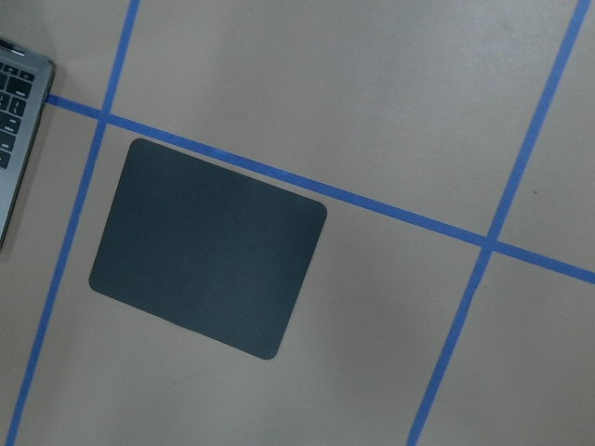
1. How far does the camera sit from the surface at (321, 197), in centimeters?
From the lens, the surface at (321, 197) is about 40.9 cm away.
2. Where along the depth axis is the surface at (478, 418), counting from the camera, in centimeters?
In camera coordinates, the surface at (478, 418) has a depth of 40.2 cm.
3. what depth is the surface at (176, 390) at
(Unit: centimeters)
The surface at (176, 390) lies at roughly 43.9 cm from the camera.
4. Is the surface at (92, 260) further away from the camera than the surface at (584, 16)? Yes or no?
yes
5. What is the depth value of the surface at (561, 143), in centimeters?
Along the camera's viewing axis, the surface at (561, 143) is 37.9 cm out.
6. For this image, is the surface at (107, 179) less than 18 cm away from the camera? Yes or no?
no
